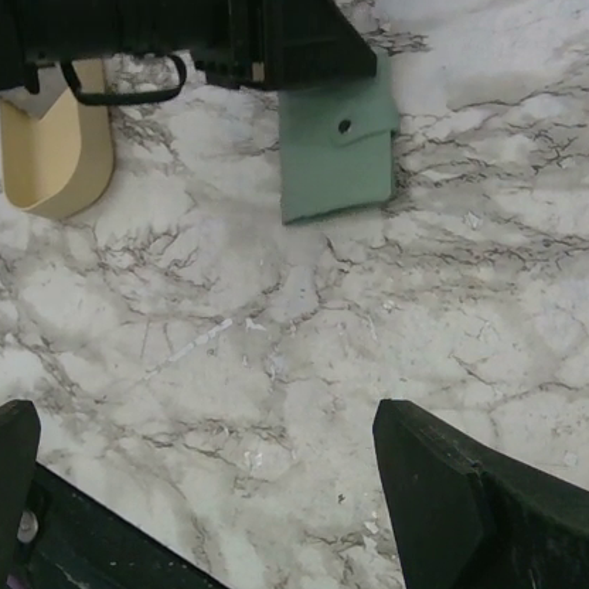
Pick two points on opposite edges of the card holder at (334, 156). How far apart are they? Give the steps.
Real span ≈ 8.0 cm
Edge pixels: (280, 136), (397, 133)
Apparent span = √((397 - 280)² + (136 - 133)²) = 117 px
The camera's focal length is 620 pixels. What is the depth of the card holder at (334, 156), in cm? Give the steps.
Depth = focal length × real span / apparent span = 620 × 8.0 / 117 = 42.4 cm
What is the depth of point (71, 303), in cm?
54.0
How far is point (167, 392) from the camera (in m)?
0.47
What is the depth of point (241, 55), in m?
0.33
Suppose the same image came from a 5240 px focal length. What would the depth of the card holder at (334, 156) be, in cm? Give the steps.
Depth = focal length × real span / apparent span = 5240 × 8.0 / 117 = 358.3 cm
